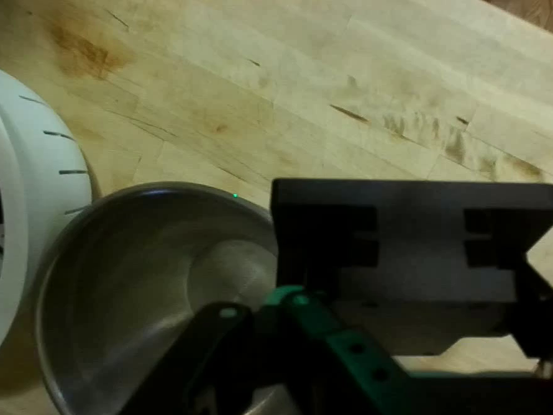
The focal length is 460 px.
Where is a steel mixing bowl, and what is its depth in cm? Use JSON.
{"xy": [168, 249], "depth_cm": 37.8}
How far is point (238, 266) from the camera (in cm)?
40.1
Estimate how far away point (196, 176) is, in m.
0.400
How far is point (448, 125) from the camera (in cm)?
36.0
